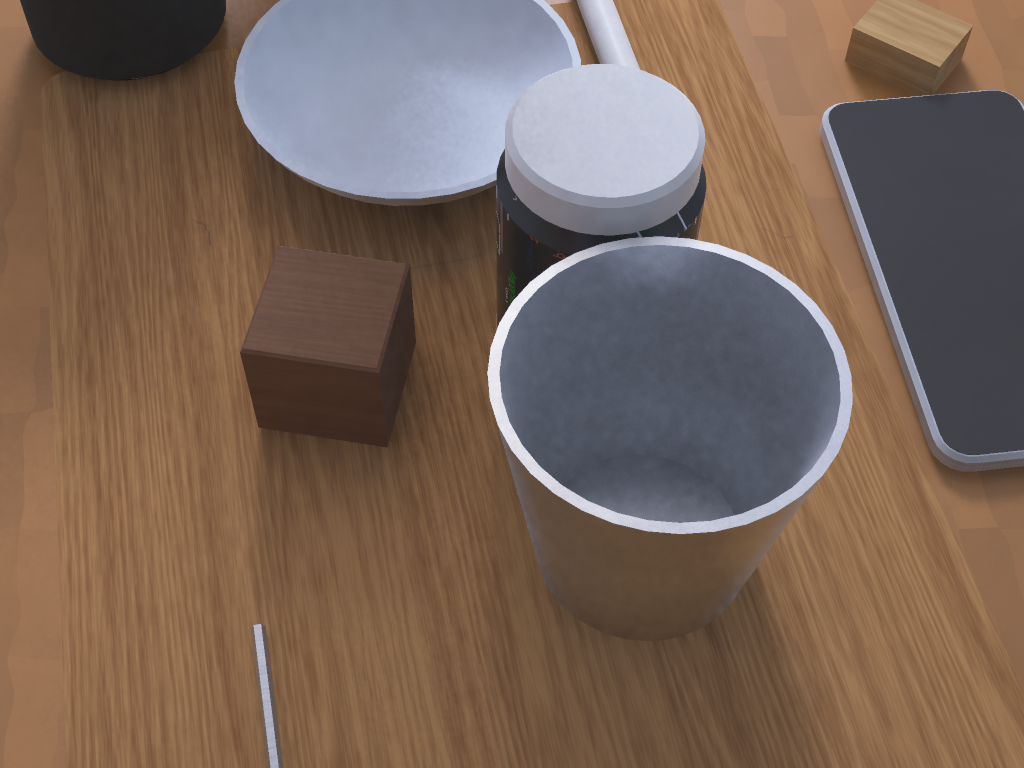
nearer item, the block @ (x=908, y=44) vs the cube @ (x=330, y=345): The cube
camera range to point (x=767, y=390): 0.41 meters
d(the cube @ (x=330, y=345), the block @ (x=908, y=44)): 0.26 meters
